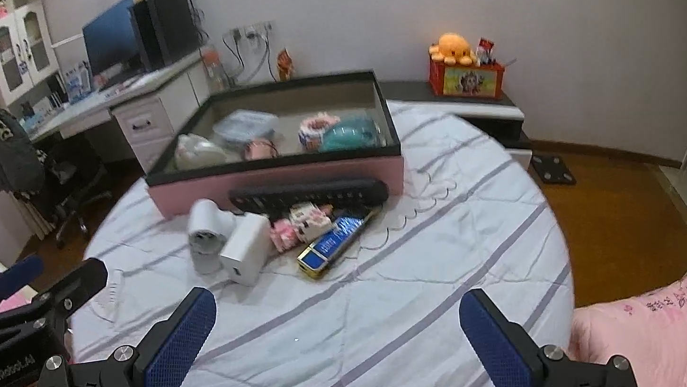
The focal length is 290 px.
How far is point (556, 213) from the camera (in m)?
1.100
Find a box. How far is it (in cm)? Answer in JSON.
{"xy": [478, 81], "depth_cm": 109.0}
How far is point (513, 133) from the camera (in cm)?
107.6
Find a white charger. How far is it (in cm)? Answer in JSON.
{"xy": [247, 248], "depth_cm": 22.0}
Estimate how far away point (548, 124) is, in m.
1.355
